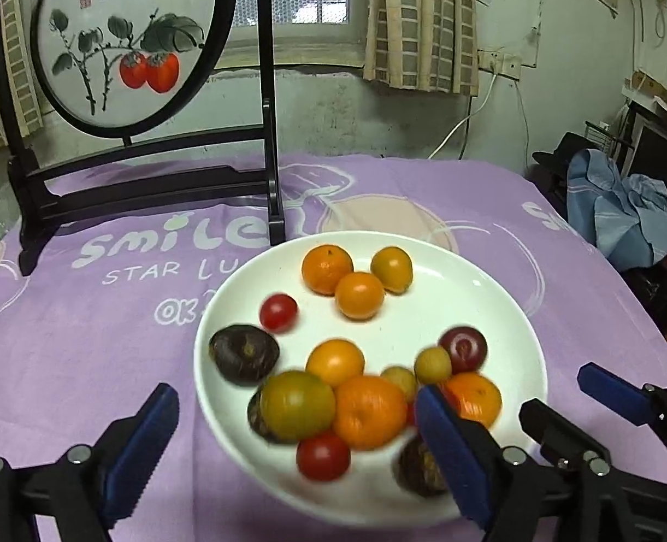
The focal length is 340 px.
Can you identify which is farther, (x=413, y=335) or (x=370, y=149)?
(x=370, y=149)

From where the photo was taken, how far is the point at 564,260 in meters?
0.348

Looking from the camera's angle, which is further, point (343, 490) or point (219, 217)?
point (219, 217)

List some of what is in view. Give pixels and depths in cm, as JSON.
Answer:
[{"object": "white plate", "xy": [465, 299], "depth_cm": 28.8}, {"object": "round painted screen", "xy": [127, 41], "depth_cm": 23.9}]

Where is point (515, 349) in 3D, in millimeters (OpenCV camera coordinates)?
(148, 60, 236)

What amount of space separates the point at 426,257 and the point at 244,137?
233 mm

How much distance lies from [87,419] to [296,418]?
163 mm

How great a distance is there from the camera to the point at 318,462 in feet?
0.498

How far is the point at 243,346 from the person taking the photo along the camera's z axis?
8.14 inches

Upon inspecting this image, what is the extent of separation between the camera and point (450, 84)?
0.783m

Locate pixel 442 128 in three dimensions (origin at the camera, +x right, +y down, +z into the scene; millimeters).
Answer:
(369, -475, 1008)

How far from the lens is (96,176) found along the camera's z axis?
1.459 ft

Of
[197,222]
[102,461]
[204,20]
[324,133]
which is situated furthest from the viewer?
[324,133]

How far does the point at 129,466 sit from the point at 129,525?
13.4cm

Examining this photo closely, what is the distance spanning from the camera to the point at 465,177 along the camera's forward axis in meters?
0.486

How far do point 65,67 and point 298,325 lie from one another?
0.414 m

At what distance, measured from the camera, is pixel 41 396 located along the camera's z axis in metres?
0.177

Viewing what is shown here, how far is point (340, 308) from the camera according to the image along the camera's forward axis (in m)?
0.262
